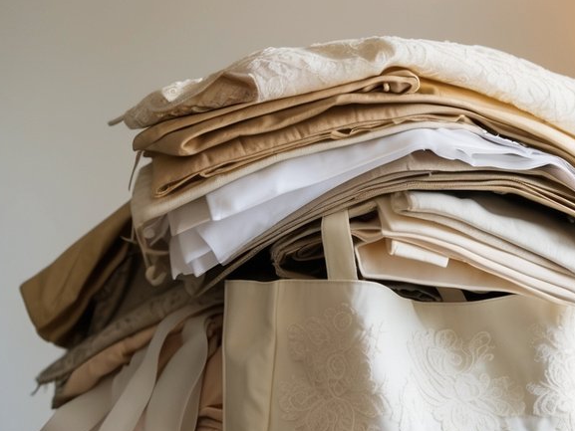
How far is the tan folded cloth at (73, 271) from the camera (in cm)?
168.9
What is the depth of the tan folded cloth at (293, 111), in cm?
122.8
